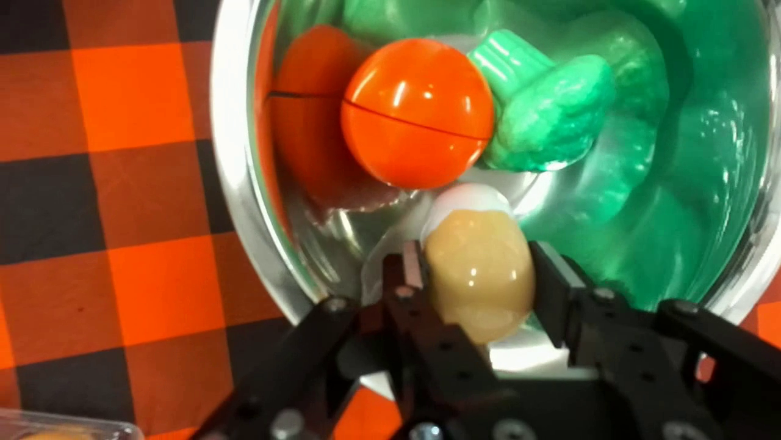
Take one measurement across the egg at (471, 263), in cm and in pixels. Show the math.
Actual size ≈ 3.5 cm
Edge pixels: (429, 270), (531, 255)
Size in pixels = √((531 − 429)² + (270 − 255)²) = 103 px
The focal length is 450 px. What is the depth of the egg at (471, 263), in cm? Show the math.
Depth = focal length × actual size / size in pixels = 450 × 3.5 / 103 = 15.3 cm
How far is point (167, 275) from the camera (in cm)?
18.6
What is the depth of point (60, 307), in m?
0.179
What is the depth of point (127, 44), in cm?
17.8
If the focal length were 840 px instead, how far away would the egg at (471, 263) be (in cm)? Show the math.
Depth = focal length × actual size / size in pixels = 840 × 3.5 / 103 = 28.5 cm
